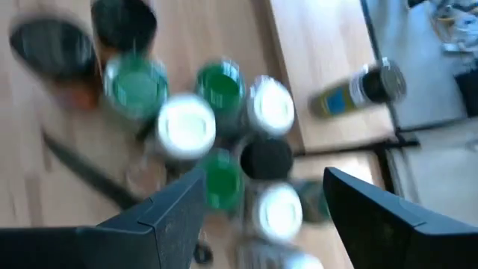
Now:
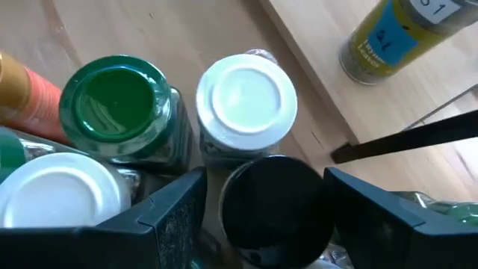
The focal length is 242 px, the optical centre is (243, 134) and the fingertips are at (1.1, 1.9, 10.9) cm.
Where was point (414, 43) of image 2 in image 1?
[346, 106]
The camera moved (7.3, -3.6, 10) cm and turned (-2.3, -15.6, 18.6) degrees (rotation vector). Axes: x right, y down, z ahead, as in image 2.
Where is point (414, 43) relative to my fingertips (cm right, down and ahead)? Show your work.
Same point in image 1: (346, 106)
Lens distortion: small
Without the rotation = (346, 106) rotated by (2.3, 15.6, -18.6) degrees = (417, 42)
Disparity in x = 417 - 414 = 3 px, too small to triangulate
Estimated depth: about 13.4 cm
Right of the camera = (x - centre x) * depth / focal length = (414 - 243) * 13.4 / 242 = 9.5 cm
Down from the camera = (y - centre y) * depth / focal length = (43 - 134) * 13.4 / 242 = -5.0 cm
From the fingertips = (right, down, depth) - fingertips = (9.5, -5.0, 13.4) - (1.1, 1.9, 10.9) = (8.4, -6.9, 2.5) cm
Between the fingers? no
